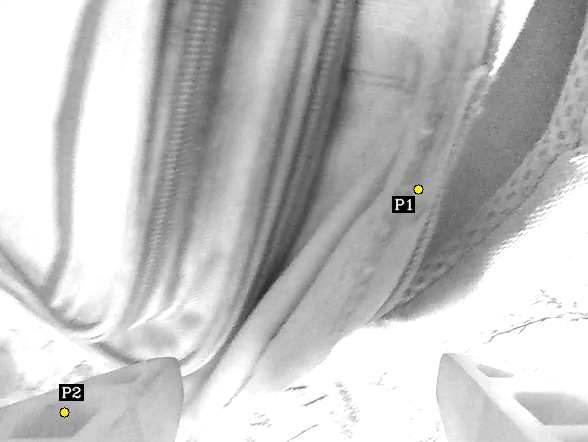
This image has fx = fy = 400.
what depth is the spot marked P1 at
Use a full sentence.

The spot marked P1 is at a depth of 8.9 centimetres.

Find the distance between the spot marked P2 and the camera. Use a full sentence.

Looking through the camera, the spot marked P2 is about 7.2 centimetres away.

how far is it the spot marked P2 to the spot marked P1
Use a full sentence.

The spot marked P2 and the spot marked P1 sit about 8.2 centimetres from each other.

